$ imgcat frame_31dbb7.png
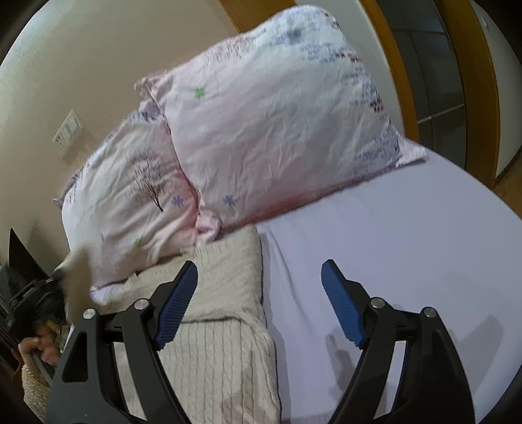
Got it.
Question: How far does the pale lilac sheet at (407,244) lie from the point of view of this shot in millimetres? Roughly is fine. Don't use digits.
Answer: two hundred four millimetres

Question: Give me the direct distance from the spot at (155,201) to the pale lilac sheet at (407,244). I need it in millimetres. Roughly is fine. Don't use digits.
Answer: four hundred twenty-nine millimetres

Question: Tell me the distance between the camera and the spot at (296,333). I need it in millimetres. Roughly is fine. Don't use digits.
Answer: one hundred ninety-six millimetres

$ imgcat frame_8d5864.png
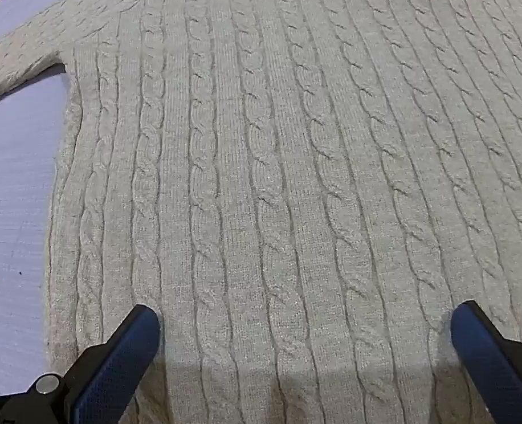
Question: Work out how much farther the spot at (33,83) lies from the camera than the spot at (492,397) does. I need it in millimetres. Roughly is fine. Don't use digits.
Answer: one hundred twenty-seven millimetres

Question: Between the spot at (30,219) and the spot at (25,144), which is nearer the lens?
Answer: the spot at (30,219)

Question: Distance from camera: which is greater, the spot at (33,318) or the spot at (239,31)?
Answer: the spot at (239,31)

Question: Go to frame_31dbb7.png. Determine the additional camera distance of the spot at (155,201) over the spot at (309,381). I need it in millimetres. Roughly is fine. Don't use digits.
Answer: two hundred ten millimetres

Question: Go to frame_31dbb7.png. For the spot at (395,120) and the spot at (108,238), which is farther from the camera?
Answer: the spot at (395,120)

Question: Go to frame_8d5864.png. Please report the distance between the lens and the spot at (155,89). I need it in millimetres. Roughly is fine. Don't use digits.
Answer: one hundred sixty millimetres

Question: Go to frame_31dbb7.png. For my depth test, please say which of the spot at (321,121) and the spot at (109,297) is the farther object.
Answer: the spot at (109,297)

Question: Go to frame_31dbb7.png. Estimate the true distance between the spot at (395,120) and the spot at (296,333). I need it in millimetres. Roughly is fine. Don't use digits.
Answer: six hundred twenty-three millimetres

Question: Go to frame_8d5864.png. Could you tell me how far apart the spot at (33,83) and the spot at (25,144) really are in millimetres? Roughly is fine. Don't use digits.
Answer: sixty millimetres

